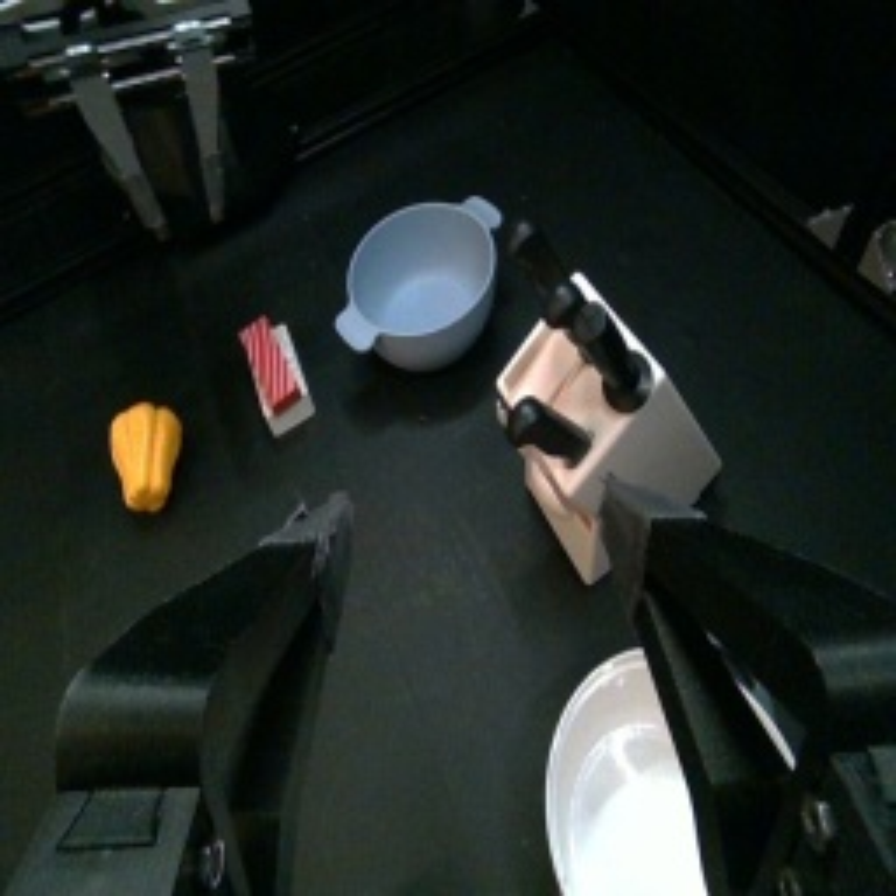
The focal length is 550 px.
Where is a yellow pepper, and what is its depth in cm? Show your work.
Position in the image: (145, 460)
Opposite edges: (110, 458), (176, 458)
Size in the image = 176 - 110 = 66 px
Actual size: about 4.7 cm
Depth = focal length * actual size / size in the image = 550 * 4.7 / 66 = 39.2 cm
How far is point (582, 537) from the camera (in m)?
0.312
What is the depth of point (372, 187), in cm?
57.9
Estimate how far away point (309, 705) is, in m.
0.113
